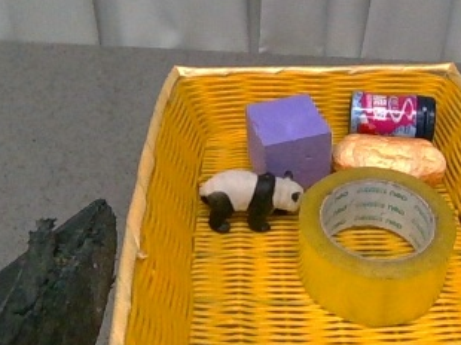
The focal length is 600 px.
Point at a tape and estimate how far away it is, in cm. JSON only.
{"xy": [371, 290], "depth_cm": 38.1}
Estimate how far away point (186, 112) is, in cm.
54.9
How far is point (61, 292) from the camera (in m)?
0.079
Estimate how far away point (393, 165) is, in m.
0.471
